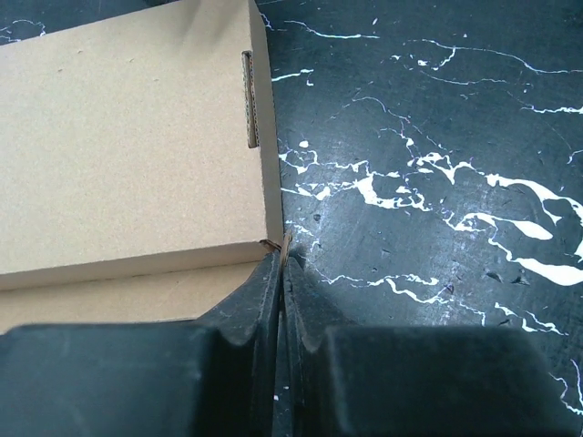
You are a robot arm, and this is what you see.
For the surface at (269, 330) versus the surface at (222, 259), closer to the camera is the surface at (269, 330).
The depth of the surface at (255, 108) is 155 mm.
The depth at the surface at (23, 205) is 165 mm.
The distance between the camera and the surface at (197, 216) comes out to 147 mm.
The camera sees the surface at (161, 71) at a depth of 169 mm.
The surface at (216, 259) appears at a camera distance of 158 mm.
The Euclidean distance from the surface at (216, 259) to the surface at (23, 205) measures 95 mm.
